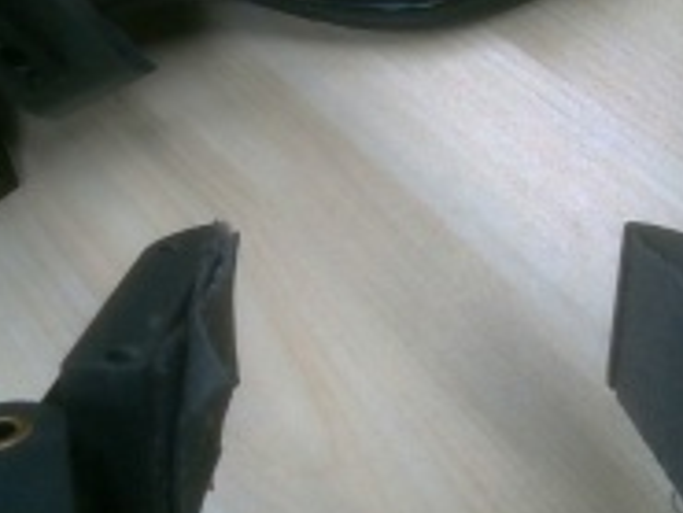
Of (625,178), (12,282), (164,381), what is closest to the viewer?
(164,381)

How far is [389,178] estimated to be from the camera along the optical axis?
16.0 cm

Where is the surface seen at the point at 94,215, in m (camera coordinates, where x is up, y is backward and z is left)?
(0.009, -0.176, 0.054)

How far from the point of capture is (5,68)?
144 mm

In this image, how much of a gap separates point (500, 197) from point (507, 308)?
0.85 inches

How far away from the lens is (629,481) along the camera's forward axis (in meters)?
0.14

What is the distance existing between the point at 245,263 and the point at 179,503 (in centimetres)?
9.1

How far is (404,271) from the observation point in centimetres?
15.5

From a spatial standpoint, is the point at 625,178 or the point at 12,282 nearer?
the point at 625,178

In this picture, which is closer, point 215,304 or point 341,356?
point 215,304

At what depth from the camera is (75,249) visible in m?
0.17

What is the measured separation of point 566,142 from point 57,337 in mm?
112

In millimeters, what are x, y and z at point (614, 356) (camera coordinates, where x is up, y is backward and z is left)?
(-13, -107, -36)

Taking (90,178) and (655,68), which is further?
(90,178)

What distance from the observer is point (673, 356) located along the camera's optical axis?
3.44 inches

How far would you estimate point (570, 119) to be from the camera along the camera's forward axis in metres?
0.15

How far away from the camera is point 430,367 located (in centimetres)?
14.9

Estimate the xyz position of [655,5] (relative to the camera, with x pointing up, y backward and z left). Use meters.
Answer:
(0.050, -0.156, -0.062)

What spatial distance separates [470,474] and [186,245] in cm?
7.5

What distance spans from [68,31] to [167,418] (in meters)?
0.09

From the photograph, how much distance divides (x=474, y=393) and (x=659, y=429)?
0.183 ft

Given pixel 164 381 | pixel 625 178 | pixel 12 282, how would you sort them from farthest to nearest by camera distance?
pixel 12 282 > pixel 625 178 > pixel 164 381

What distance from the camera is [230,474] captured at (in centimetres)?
15.3
